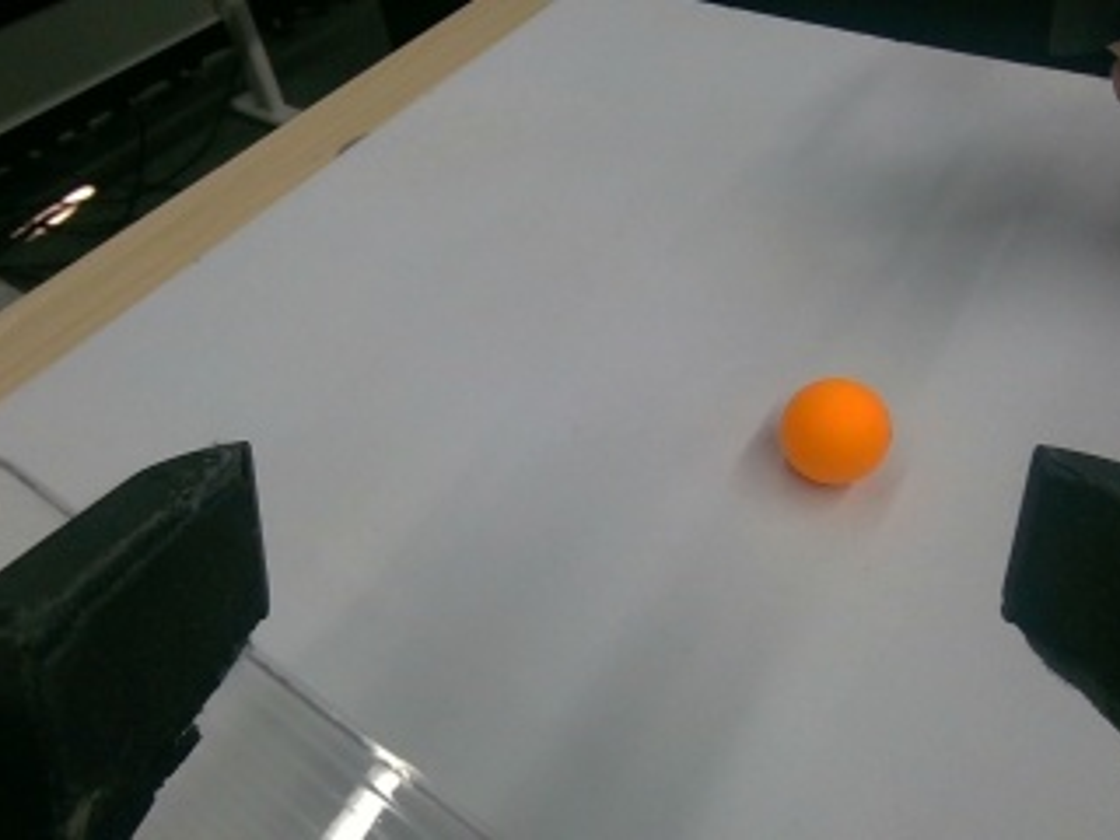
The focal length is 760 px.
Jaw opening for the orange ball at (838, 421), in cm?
Probably around 3.8 cm.
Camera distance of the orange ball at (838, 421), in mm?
276 mm, roughly.
